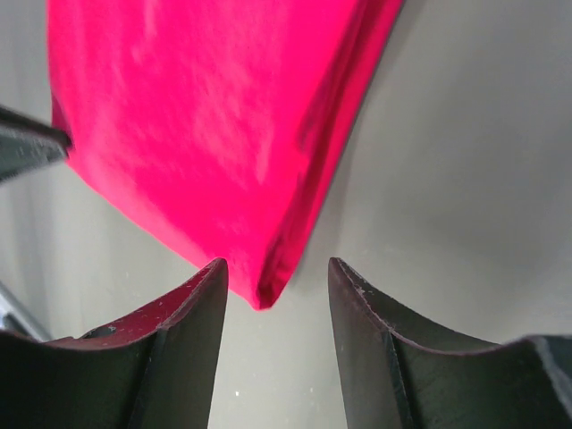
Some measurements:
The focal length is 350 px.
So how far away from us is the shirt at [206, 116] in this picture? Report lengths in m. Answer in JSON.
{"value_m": 0.183}
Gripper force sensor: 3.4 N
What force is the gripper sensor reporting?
The gripper sensor is reporting a force of 3.4 N.
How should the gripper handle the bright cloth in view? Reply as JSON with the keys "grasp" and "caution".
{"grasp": "pinch the folded corner between the two fingertips", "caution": "lift slowly so the fabric doesn't slip or bunch up"}
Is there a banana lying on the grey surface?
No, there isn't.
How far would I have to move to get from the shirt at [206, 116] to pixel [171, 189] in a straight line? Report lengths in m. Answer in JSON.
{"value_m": 0.051}
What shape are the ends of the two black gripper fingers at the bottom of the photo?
They taper to narrow, rounded tips.
